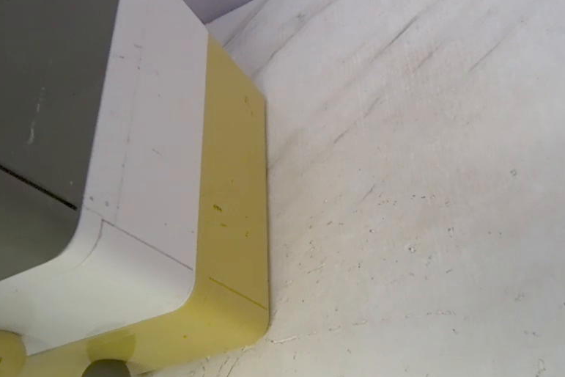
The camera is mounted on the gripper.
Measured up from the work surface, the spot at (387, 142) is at 0.0 centimeters.
